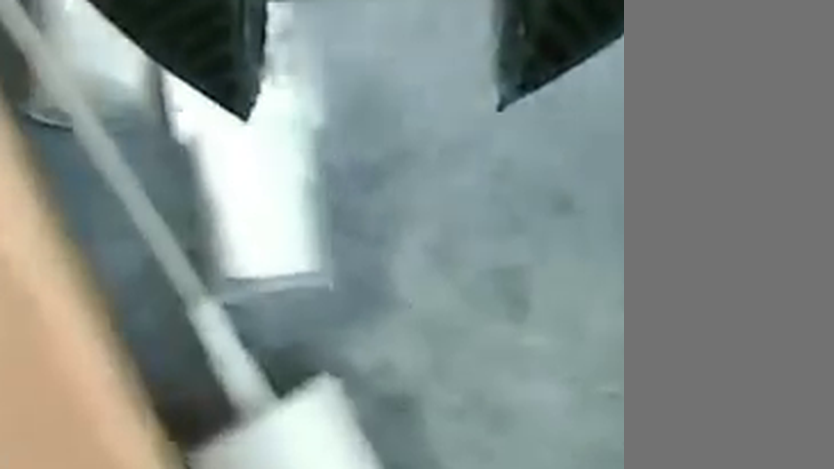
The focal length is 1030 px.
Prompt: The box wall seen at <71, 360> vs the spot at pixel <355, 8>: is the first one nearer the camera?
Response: yes

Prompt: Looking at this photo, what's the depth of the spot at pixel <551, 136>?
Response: 0.164 metres

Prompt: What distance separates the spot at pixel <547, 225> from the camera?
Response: 0.161 metres

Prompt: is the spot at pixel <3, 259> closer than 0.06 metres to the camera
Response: no

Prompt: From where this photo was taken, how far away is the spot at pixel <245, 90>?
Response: 0.129 metres

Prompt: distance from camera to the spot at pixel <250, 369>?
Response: 0.140 metres

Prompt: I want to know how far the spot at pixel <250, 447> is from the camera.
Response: 0.133 metres

